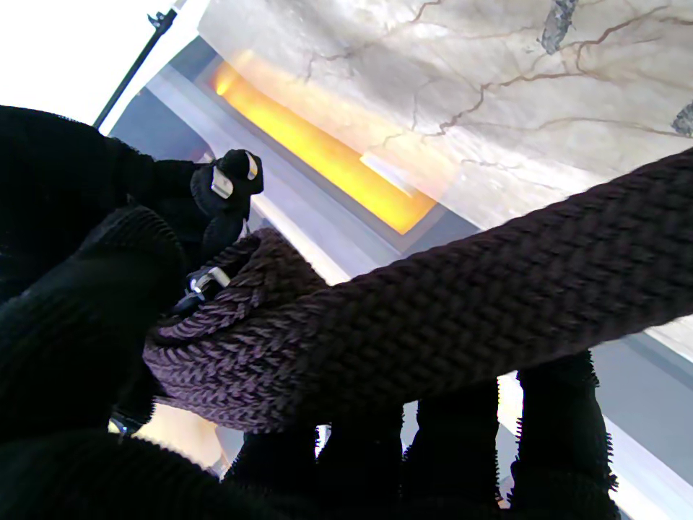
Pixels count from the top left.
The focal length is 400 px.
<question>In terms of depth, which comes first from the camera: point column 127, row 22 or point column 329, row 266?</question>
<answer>point column 329, row 266</answer>
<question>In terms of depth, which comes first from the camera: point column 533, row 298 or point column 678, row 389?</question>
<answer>point column 533, row 298</answer>
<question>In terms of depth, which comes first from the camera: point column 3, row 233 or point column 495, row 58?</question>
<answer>point column 3, row 233</answer>
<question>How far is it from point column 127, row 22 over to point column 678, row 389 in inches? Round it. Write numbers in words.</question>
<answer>forty-three inches</answer>
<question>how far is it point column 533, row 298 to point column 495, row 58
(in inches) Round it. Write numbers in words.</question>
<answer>six inches</answer>
